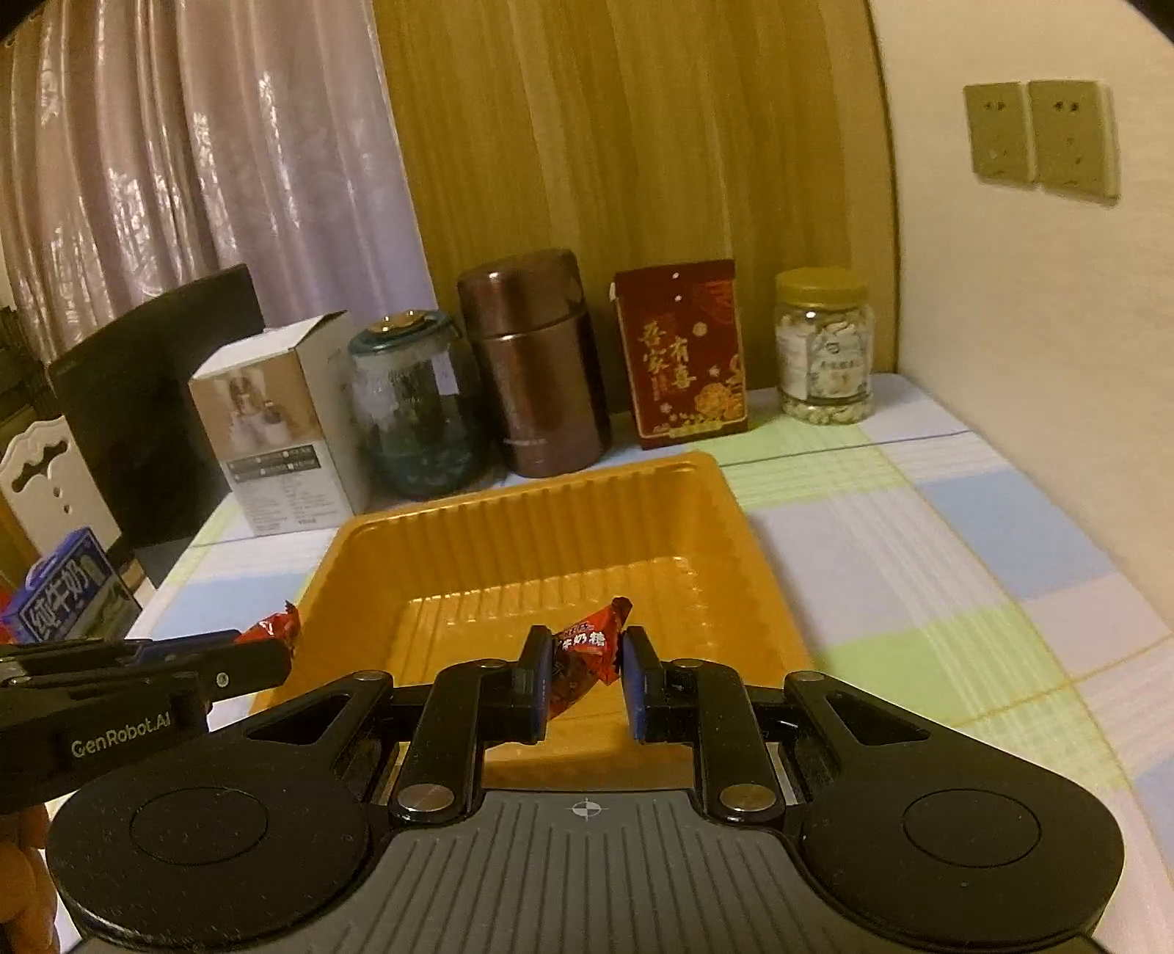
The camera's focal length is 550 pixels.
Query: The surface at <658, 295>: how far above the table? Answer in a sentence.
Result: The surface at <658, 295> is 5.6 in above the table.
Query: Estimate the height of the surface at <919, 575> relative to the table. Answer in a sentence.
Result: Measured up from the table, the surface at <919, 575> is at 0.0 in.
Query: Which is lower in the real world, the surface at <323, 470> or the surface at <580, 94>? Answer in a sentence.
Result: Of the surface at <323, 470> and the surface at <580, 94>, the surface at <323, 470> is lower.
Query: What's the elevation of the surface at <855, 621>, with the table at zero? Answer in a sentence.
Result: Measured up from the table, the surface at <855, 621> is at 0.0 in.
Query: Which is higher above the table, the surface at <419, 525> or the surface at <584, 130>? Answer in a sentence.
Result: Of the surface at <419, 525> and the surface at <584, 130>, the surface at <584, 130> is higher.
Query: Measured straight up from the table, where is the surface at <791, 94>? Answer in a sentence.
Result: Relative to the table, the height of the surface at <791, 94> is 12.9 in.
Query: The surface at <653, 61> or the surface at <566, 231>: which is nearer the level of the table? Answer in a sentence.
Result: The one that's lower is the surface at <566, 231>.
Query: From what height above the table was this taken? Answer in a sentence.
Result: The lens's height over the table is 9.8 in.
